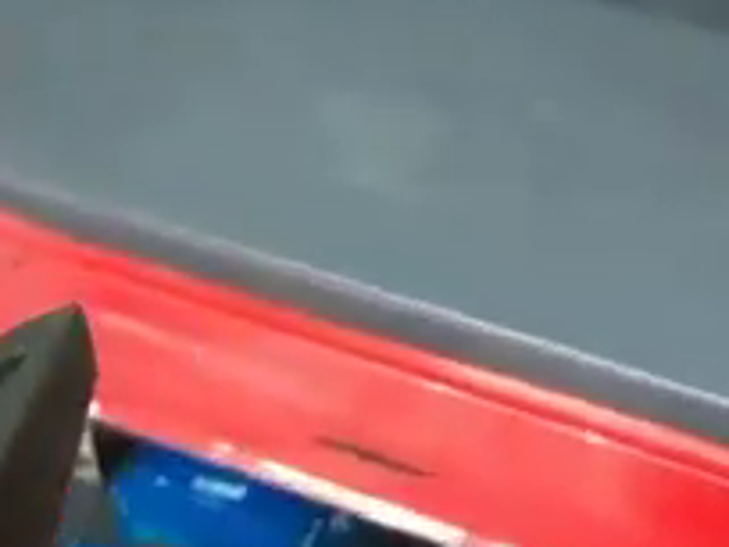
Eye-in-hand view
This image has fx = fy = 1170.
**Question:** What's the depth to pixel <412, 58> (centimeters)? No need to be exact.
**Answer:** Approximately 32 cm.

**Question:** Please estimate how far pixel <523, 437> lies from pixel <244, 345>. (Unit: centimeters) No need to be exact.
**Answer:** It's about 6 cm.

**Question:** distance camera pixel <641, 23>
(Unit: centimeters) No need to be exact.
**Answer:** It's about 33 cm away.

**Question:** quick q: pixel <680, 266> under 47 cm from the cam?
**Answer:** yep

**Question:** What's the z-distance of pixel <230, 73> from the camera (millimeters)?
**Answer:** I'd say 316 mm.

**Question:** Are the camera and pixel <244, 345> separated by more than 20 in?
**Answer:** nope

